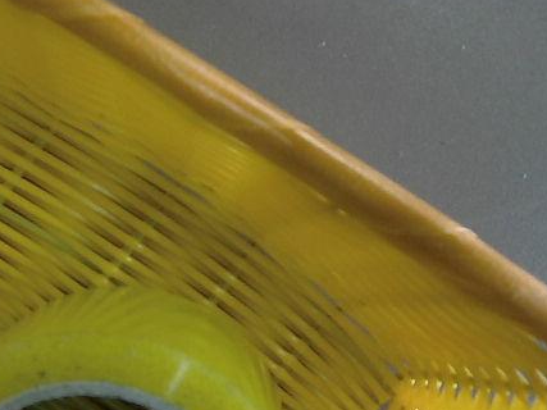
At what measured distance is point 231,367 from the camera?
0.150m

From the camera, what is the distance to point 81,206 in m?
0.186

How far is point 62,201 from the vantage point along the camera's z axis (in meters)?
0.186

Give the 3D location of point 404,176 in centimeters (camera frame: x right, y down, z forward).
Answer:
(4.3, -1.0, 19.8)

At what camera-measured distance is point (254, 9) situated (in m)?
0.195

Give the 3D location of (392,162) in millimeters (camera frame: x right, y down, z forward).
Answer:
(39, -14, 198)

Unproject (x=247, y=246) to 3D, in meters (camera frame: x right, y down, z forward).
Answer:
(-0.008, 0.013, 0.188)

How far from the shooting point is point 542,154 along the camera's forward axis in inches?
7.87

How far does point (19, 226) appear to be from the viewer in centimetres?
18.6

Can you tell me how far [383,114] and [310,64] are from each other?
0.029 metres

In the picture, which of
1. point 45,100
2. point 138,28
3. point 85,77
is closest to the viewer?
point 138,28

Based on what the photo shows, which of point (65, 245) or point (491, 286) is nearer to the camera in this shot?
point (491, 286)

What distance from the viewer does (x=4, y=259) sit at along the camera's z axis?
0.186 meters

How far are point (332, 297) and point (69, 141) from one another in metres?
0.097

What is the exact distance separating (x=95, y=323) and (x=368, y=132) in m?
0.106

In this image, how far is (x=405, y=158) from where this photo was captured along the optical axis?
0.198m

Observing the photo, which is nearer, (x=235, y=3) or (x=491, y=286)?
(x=491, y=286)

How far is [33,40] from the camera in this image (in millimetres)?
146

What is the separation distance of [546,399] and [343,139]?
96 millimetres

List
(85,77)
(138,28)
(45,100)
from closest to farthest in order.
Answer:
1. (138,28)
2. (85,77)
3. (45,100)

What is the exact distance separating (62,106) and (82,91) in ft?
0.072

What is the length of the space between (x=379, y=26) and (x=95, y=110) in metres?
0.096

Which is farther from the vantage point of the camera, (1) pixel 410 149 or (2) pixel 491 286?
(1) pixel 410 149
